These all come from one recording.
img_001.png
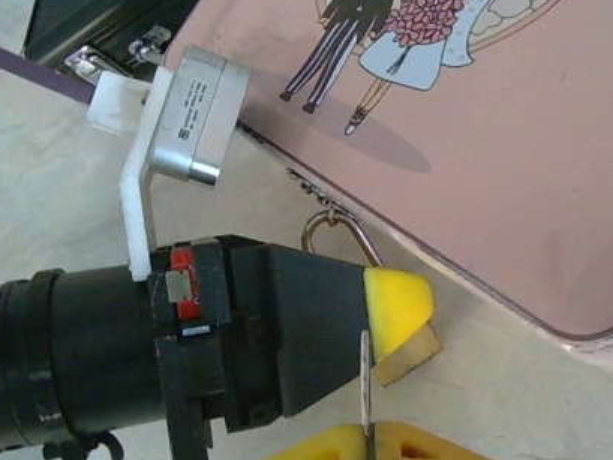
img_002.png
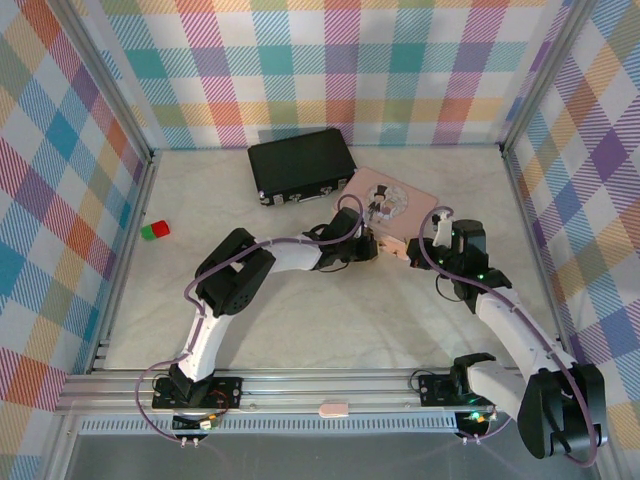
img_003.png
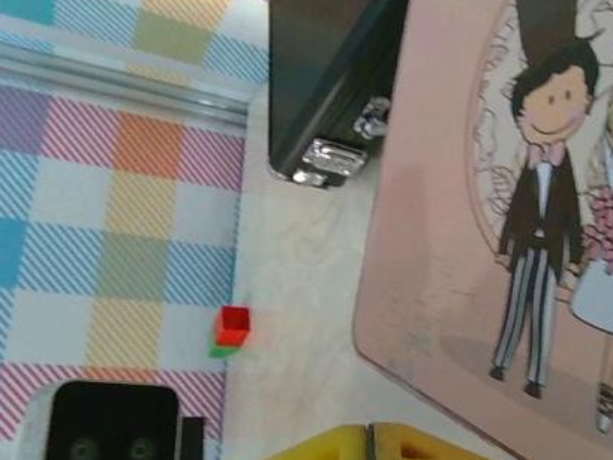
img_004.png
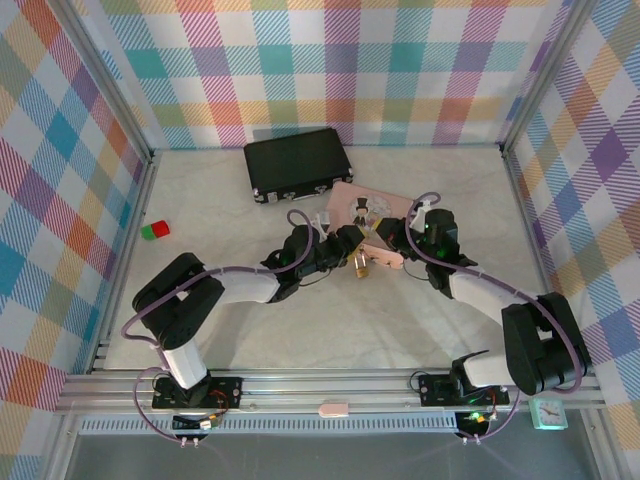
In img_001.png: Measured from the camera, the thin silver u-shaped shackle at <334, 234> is 0.298 m away.
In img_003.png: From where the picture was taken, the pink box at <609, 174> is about 0.136 m away.
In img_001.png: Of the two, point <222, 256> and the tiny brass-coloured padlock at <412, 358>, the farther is the tiny brass-coloured padlock at <412, 358>.
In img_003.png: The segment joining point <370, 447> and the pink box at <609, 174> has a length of 0.096 m.
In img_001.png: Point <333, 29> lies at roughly 0.221 m from the camera.
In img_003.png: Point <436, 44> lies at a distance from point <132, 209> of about 0.674 m.
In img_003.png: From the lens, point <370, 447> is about 0.080 m away.
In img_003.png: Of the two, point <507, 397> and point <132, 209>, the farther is point <132, 209>.
